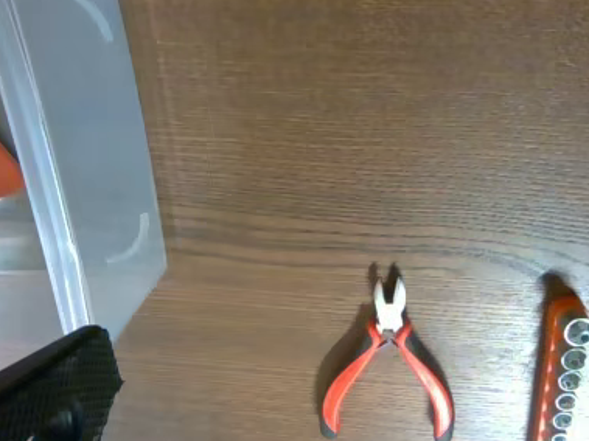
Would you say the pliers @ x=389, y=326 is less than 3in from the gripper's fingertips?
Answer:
No.
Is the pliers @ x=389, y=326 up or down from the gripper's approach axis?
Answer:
Down.
